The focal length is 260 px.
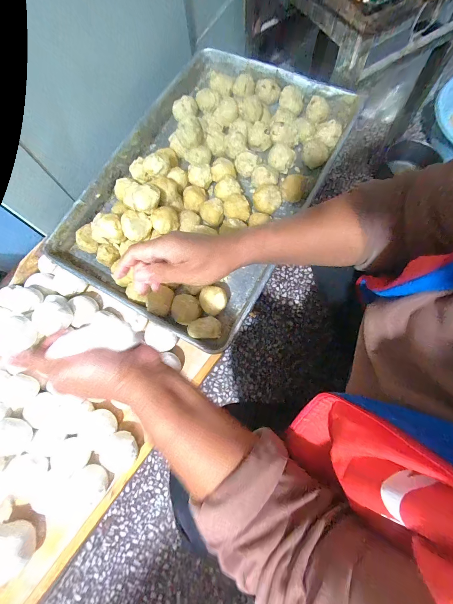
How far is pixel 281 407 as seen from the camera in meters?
0.679

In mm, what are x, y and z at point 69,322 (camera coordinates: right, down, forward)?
(-270, 35, 455)

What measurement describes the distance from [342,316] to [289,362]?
0.193m

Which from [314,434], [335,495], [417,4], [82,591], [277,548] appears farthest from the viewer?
[82,591]

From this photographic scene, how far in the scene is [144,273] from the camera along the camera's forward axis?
0.289 m

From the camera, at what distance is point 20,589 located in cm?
38.7

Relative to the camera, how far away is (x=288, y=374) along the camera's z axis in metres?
0.702

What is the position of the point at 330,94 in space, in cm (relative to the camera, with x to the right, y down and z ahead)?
(21.5, -42.7, 54.6)

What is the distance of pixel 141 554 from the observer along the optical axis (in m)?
0.596

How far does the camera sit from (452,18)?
0.558m

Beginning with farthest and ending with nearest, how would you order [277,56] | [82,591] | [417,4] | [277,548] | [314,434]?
[277,56], [82,591], [417,4], [314,434], [277,548]

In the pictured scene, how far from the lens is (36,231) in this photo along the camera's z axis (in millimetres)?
538

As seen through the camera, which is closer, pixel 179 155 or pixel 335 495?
pixel 335 495

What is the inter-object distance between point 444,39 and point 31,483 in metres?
1.211

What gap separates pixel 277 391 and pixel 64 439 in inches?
18.69

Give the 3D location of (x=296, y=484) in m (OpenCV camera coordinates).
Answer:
(0.060, 0.157, 0.227)

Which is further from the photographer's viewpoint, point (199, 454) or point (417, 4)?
point (417, 4)

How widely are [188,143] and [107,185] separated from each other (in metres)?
0.185

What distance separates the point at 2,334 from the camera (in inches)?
18.22

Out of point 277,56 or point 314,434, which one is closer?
point 314,434

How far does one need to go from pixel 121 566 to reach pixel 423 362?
0.771 m

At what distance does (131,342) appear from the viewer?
0.819ft

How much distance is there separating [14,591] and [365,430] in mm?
560
